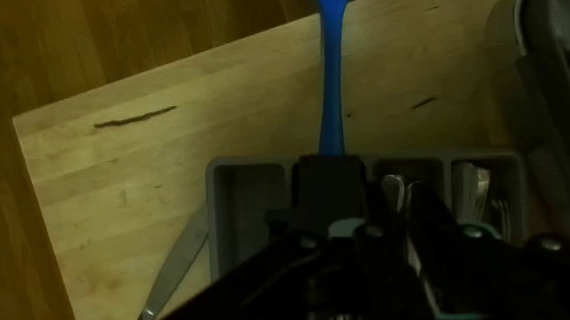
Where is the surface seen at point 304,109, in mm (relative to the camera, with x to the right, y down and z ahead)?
(18, -46, 418)

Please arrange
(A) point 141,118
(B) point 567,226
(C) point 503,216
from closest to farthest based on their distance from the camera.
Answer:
(B) point 567,226 → (C) point 503,216 → (A) point 141,118

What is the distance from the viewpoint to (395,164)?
0.383 metres

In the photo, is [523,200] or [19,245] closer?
[523,200]

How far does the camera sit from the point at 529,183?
367 millimetres

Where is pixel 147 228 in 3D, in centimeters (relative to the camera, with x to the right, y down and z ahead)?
(-13.0, 6.6, 44.5)

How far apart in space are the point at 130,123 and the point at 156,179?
5.8 cm

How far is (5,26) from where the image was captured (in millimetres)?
1483

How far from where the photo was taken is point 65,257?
0.459 m

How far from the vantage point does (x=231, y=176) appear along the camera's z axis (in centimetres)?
41.3

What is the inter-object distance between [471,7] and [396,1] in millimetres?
64

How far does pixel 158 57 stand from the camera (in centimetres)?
140.1

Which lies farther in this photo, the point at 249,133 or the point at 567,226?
the point at 249,133

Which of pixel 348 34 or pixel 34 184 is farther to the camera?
pixel 34 184

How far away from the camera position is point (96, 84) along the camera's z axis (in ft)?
4.719

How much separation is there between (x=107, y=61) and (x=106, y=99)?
1.076 m

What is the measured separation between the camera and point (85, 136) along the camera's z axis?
0.451m

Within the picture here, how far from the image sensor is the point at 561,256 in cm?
11.2

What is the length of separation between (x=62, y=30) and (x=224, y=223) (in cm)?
130.0

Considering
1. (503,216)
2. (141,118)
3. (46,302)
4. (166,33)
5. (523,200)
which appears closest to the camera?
(523,200)

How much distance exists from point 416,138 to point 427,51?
0.251ft

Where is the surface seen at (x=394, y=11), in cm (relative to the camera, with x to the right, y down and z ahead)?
(9.7, -13.1, 40.3)
